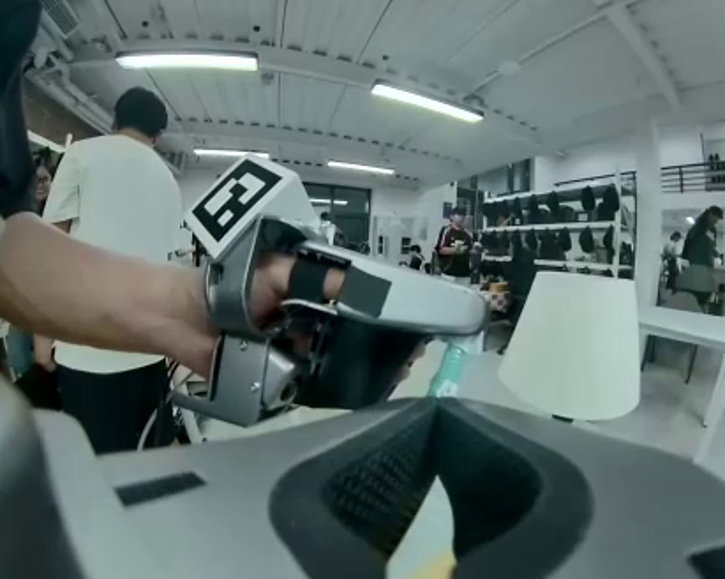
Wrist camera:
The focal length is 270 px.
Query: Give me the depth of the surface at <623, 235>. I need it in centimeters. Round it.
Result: roughly 185 cm
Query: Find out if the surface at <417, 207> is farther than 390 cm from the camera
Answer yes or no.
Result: yes
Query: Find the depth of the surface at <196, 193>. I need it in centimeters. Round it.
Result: roughly 490 cm
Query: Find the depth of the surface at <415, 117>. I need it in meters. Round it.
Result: roughly 3.15 m
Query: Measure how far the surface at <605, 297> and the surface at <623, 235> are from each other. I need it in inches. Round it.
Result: roughly 114 in
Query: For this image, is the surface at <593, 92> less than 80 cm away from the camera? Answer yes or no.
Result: no
